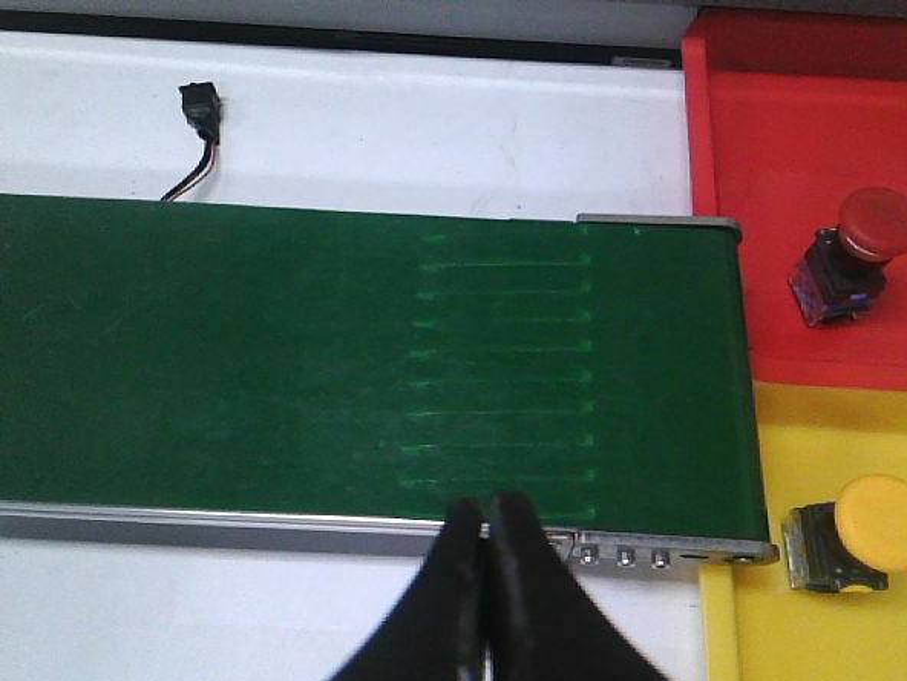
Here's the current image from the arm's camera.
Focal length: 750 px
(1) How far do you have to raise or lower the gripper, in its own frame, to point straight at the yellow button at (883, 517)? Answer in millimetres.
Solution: down: 93 mm
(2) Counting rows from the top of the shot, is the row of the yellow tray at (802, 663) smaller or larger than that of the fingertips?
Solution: larger
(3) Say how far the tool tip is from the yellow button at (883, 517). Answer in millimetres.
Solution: around 236 mm
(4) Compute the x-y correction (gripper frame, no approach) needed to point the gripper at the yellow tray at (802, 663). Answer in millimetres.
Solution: right: 138 mm, down: 181 mm
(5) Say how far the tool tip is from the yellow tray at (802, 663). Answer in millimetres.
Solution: around 287 mm
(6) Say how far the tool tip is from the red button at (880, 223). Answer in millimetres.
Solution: around 313 mm
